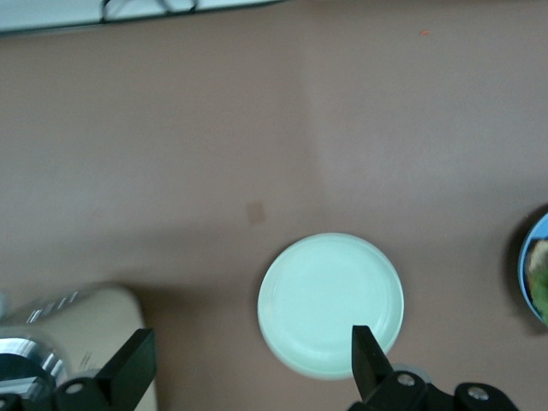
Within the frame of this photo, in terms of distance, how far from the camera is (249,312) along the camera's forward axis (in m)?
0.478

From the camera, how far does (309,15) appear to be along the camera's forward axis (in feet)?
1.502

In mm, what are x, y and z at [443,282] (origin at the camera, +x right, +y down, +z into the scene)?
(241, 105, 475)

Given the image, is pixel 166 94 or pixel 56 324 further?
pixel 166 94

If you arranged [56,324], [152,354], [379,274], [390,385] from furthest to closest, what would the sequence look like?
[379,274], [56,324], [152,354], [390,385]

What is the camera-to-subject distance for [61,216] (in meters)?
0.472

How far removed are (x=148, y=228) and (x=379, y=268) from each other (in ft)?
1.083

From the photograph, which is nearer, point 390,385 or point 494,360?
point 390,385

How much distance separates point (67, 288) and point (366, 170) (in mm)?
462

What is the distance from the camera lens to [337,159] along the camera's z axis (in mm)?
467

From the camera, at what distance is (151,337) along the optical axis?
0.146 meters

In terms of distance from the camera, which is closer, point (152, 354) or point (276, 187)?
point (152, 354)

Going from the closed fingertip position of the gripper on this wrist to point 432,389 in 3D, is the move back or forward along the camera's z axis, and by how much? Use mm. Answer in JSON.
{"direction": "back", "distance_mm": 61}

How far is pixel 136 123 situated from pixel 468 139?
1.540 ft

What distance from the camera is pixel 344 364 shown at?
0.466 meters

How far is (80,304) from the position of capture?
0.390 metres

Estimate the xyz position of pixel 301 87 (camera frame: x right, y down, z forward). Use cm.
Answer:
(3.5, -17.0, 46.3)

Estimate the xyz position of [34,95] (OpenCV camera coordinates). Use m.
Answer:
(-0.341, -0.160, 0.464)

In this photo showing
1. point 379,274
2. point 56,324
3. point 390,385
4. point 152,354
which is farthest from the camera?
point 379,274

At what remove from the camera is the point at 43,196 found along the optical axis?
471mm

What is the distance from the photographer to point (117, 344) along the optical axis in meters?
0.388

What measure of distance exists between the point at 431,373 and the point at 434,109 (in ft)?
1.254

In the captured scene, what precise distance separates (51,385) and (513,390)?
1.933ft

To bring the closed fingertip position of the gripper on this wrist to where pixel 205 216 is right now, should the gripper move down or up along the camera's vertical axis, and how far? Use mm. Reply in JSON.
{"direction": "up", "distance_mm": 52}

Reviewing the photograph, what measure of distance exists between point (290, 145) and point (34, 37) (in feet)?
1.273

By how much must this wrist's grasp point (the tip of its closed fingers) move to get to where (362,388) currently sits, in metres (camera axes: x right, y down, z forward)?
(0.044, 0.009, -0.034)

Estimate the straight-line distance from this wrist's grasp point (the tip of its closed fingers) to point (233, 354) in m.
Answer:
0.355
